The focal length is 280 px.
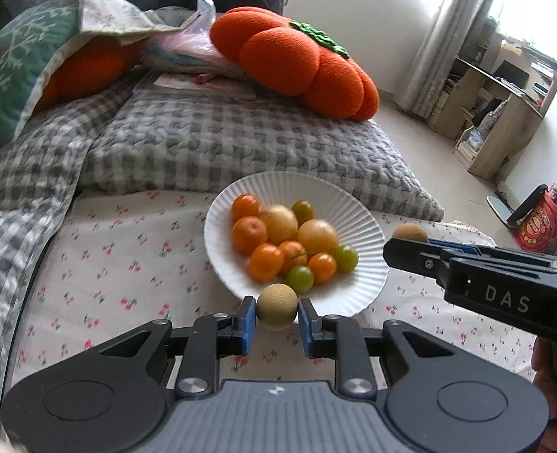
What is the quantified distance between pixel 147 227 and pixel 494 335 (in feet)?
1.720

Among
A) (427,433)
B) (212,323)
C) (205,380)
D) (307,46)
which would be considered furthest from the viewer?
(307,46)

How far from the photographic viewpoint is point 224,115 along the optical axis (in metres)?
0.399

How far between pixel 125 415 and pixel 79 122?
1.467 ft

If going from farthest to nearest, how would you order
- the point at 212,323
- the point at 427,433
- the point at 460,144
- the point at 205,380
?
the point at 460,144 > the point at 212,323 > the point at 205,380 > the point at 427,433

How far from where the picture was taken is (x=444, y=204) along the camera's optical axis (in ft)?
4.083

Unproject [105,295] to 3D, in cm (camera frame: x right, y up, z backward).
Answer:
(-18.0, -7.0, -24.6)

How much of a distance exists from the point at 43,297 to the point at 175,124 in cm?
28.3

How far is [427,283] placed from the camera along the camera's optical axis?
0.361 m

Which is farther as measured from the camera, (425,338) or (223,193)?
(223,193)

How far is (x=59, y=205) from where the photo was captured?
266 millimetres

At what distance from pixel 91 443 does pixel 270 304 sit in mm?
110

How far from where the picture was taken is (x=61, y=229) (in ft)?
0.924

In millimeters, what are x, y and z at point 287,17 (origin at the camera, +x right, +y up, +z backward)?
(71, 1600, -1701)

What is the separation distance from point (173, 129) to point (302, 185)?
0.637 ft

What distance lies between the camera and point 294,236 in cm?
31.6

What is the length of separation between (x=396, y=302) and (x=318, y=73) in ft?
1.184

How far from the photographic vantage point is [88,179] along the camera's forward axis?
31.5 cm

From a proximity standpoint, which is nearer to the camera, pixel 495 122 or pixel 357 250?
pixel 357 250

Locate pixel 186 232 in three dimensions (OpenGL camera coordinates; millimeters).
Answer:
(-109, -7, -321)

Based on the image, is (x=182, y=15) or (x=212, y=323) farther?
(x=182, y=15)

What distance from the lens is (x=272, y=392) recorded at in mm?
57

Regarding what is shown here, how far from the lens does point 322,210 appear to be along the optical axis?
0.365 metres
